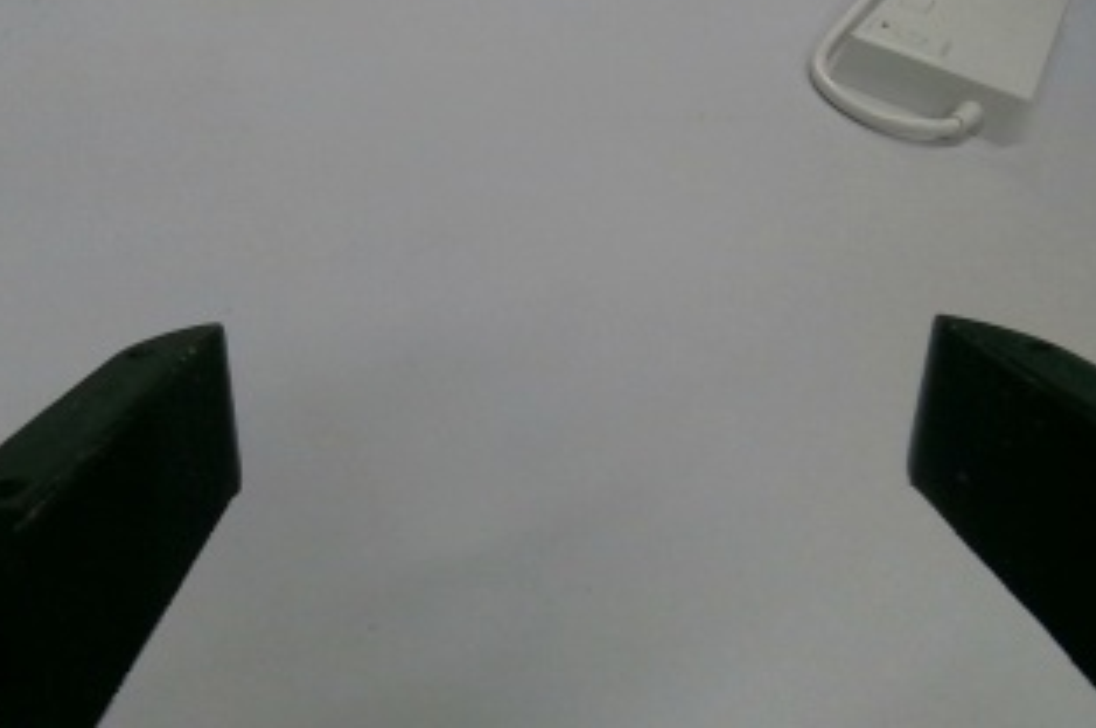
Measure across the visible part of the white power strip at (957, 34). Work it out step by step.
True span ≈ 8.3 cm
Opposite edges: (878, 7), (1043, 64)
Apparent span = √((1043 − 878)² + (64 − 7)²) = 175 px
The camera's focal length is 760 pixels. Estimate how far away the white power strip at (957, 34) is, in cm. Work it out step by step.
Distance = focal length × true span ÷ apparent span = 760 × 8.3 ÷ 175 = 36.0 cm
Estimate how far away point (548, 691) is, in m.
0.15
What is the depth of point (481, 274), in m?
0.24
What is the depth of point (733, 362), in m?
0.23
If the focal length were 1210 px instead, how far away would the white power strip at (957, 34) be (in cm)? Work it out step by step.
Distance = focal length × true span ÷ apparent span = 1210 × 8.3 ÷ 175 = 57.4 cm
